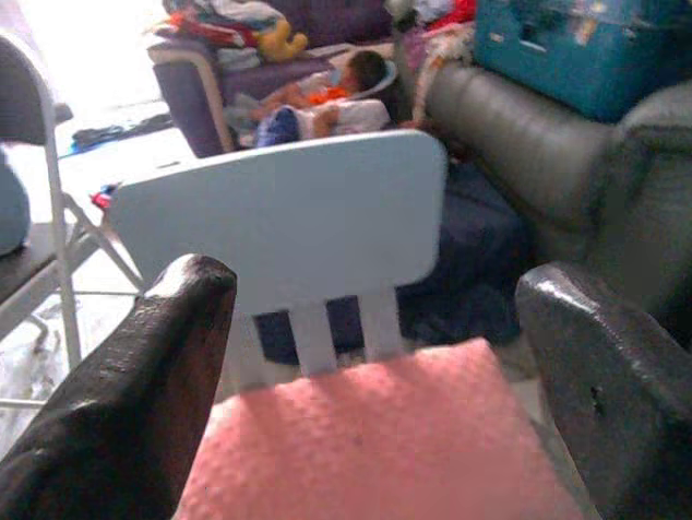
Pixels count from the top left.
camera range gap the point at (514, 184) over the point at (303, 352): 47 cm
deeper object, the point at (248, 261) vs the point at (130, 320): the point at (248, 261)
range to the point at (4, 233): 76 cm
